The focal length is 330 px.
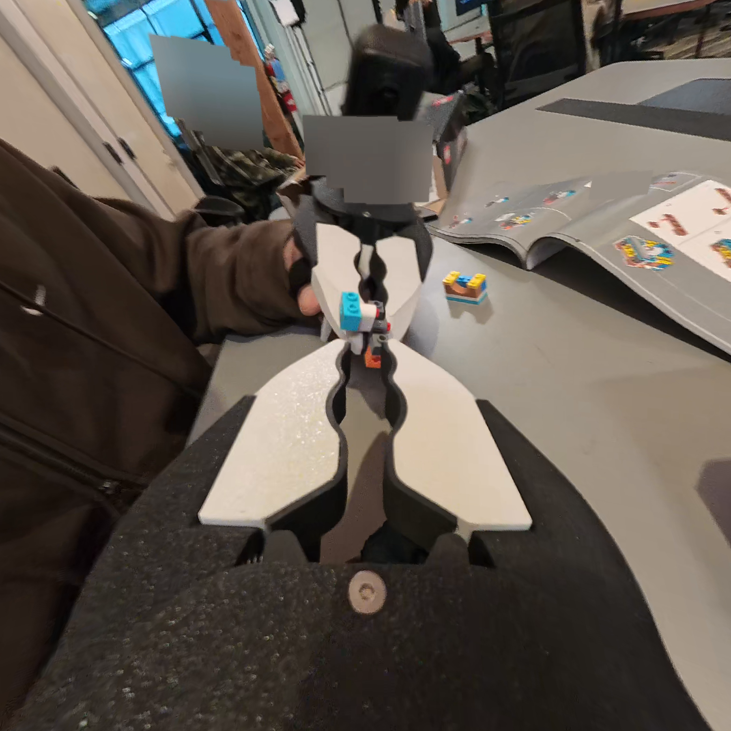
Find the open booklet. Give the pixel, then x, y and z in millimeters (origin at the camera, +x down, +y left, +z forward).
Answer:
(609, 235), at (-92, -173, 230)

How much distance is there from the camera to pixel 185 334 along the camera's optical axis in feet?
1.280

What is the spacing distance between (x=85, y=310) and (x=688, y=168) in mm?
566

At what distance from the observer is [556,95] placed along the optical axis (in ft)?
2.035

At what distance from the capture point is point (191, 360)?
358mm

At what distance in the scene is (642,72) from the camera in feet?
1.781

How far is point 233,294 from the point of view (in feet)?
1.105

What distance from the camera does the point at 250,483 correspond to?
70 mm

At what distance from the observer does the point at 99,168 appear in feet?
8.150

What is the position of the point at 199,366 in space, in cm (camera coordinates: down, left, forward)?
(0.1, 18.5, 36.6)

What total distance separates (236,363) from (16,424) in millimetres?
167

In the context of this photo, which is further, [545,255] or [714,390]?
[545,255]

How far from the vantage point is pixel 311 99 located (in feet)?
16.185

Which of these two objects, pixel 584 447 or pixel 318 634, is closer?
pixel 318 634

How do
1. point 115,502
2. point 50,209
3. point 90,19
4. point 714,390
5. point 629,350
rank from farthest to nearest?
point 90,19, point 50,209, point 115,502, point 629,350, point 714,390

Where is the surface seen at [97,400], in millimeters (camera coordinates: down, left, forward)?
(27, 213, 260)

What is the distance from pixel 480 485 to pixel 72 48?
417.9 cm

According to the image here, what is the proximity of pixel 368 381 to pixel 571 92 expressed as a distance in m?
0.717
